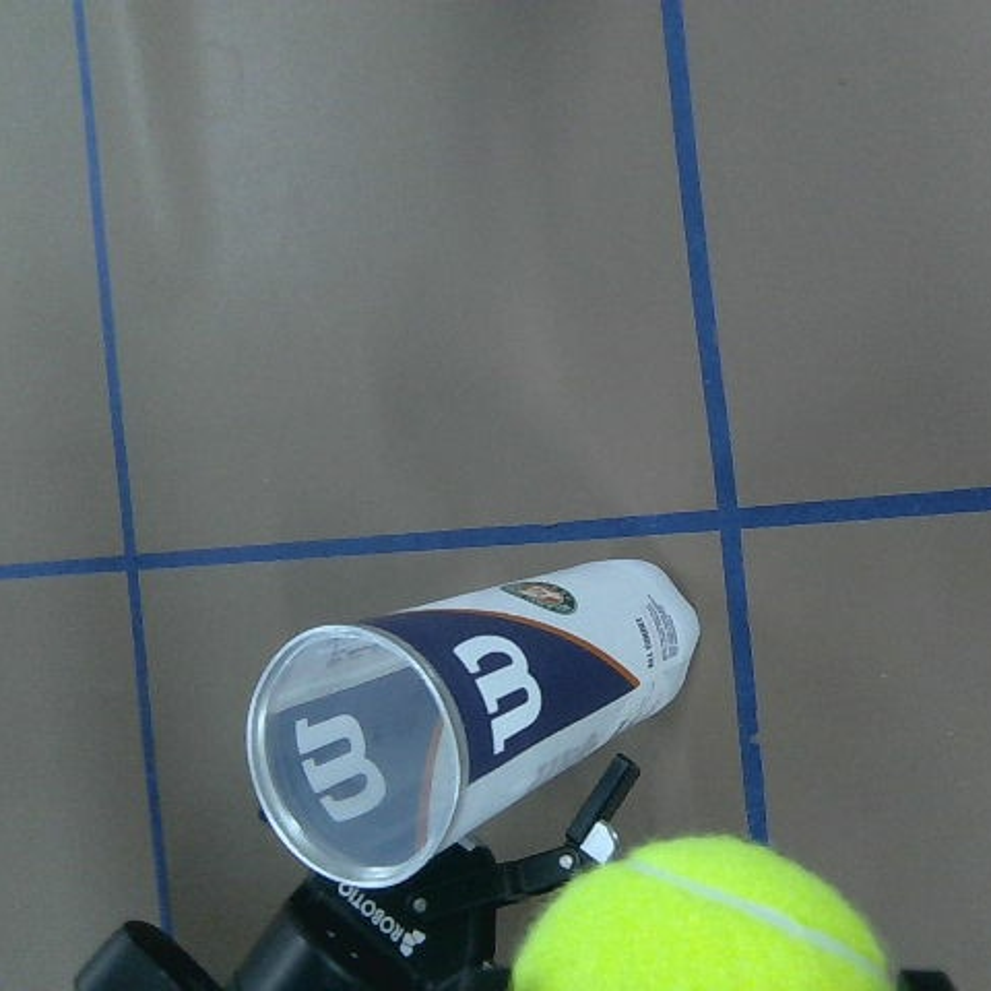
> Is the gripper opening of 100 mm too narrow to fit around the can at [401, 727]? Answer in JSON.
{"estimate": false}
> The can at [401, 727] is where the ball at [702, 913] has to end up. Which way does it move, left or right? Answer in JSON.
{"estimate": "left"}
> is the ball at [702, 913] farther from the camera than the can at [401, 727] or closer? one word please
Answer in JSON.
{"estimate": "closer"}
